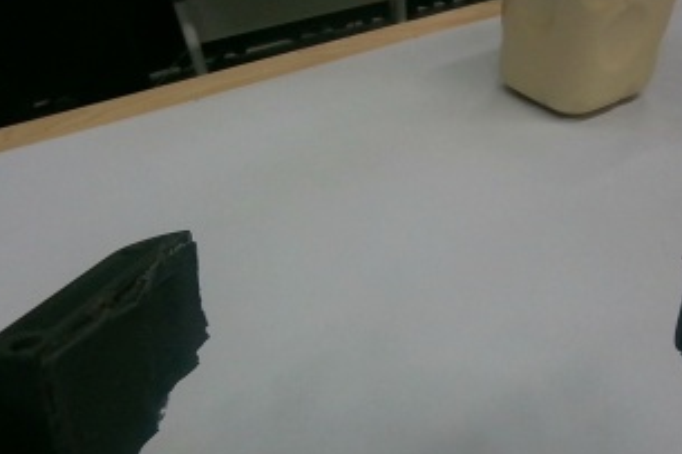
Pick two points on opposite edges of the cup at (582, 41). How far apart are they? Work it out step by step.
Real size ≈ 9.7 cm
Edges: (501, 41), (660, 41)
Size in the image = 660 - 501 = 159 px
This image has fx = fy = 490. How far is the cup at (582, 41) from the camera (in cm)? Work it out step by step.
Depth = focal length * real size / size in the image = 490 * 9.7 / 159 = 29.9 cm
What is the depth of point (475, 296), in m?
0.208
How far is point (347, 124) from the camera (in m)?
0.327
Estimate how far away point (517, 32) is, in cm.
31.0
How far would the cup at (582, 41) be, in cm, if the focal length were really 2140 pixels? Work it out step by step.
Depth = focal length * real size / size in the image = 2140 * 9.7 / 159 = 130.6 cm
